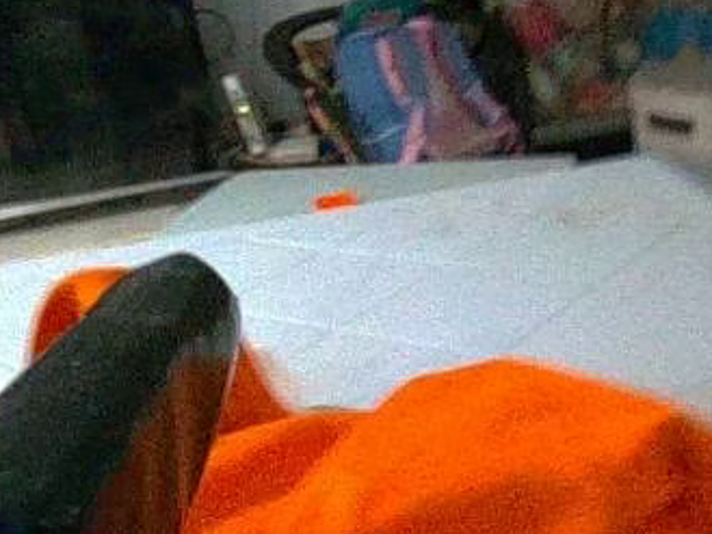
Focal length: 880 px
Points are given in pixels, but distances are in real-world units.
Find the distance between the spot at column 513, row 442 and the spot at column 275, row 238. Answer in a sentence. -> The actual distance between the spot at column 513, row 442 and the spot at column 275, row 238 is close to 49.5 cm.
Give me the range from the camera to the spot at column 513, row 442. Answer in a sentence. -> The depth of the spot at column 513, row 442 is 20.7 cm.
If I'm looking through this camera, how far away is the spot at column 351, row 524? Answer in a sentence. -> In camera coordinates, the spot at column 351, row 524 has a depth of 18.5 cm.
